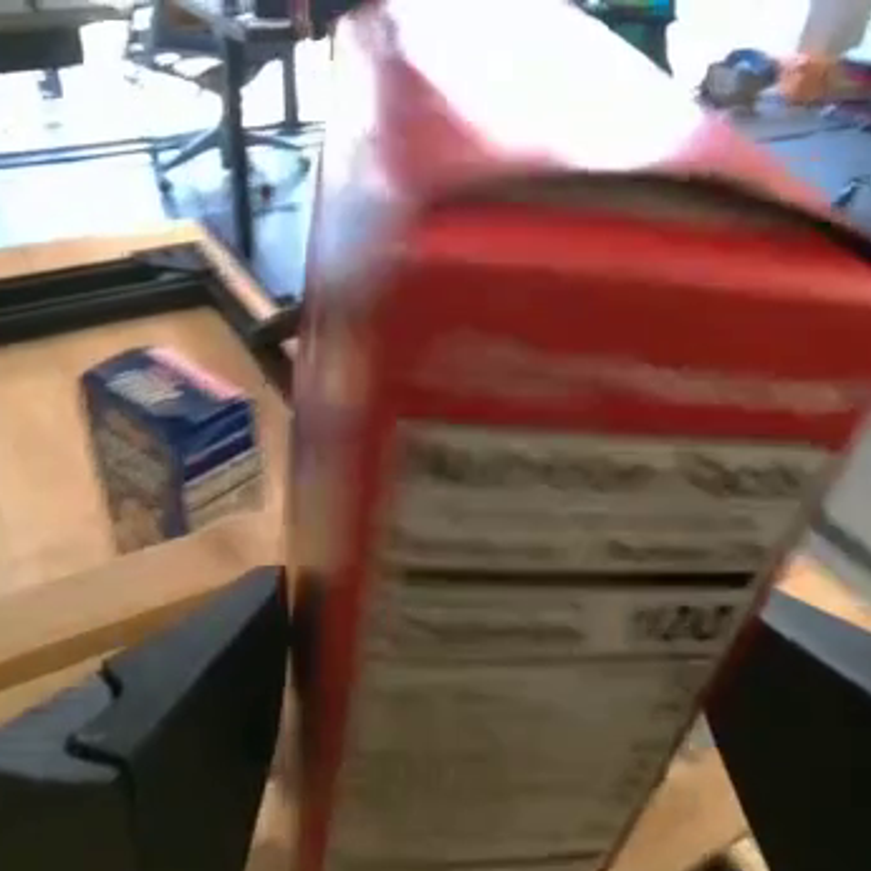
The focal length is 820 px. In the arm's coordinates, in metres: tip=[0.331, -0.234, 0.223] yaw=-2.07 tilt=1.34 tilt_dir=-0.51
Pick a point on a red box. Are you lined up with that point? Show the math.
Red box: pixel (581, 480)
Spot straight below the gripper: below the image
Offset right in the image ~ 0.000 m
Offset up in the image ~ -0.027 m (measured in the arm's xy plane; from this camera angle, the point appears above the landing spot)
Image right, in the arm's axes = (cos(yaw), sin(yaw)) = (cos(-2.07), sin(-2.07)) = (-0.479, -0.878)
Image up, in the arm's axes = (-sin(yaw), cos(yaw)) = (0.878, -0.479)
Move = offset right * image right + offset up * image up = 0.000 * (-0.479, -0.878) + (-0.027) * (0.878, -0.479) = (-0.024, 0.013) m
New position = tip + move = (0.331, -0.234) + (-0.024, 0.013) = (0.307, -0.221) m
Distance to move = sqrt((-0.024)**2 + 0.013**2) = 0.027 m
Lined up (within 0.02 m)? 0.027 >= 0.02, so no
